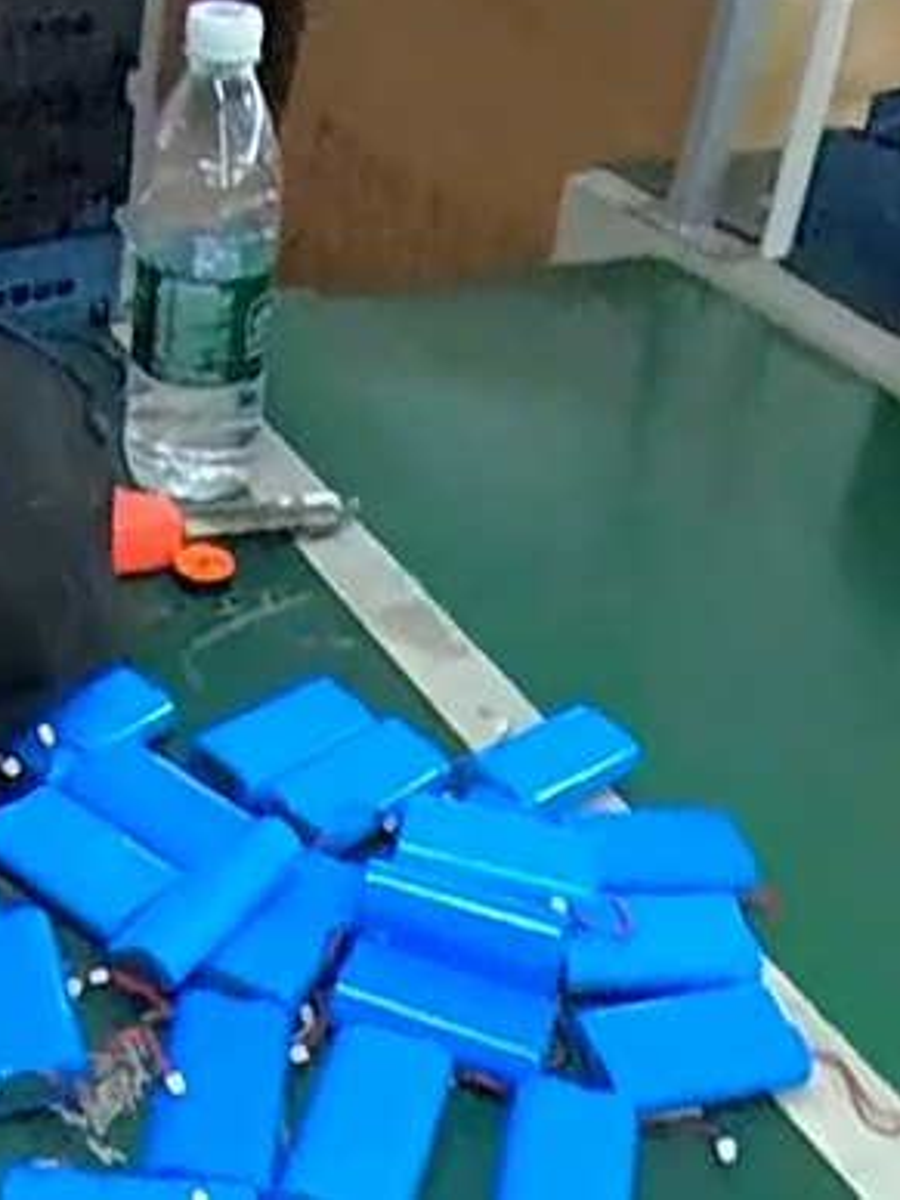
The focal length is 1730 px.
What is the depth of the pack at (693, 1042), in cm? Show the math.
Edges: (594, 1065), (802, 1034)
Real size ≈ 6.7 cm
Size in pixels = √((802 − 594)² + (1065 − 1034)²) = 210 px
Distance from the camera = focal length × real size / size in pixels = 1730 × 6.7 / 210 = 55.2 cm
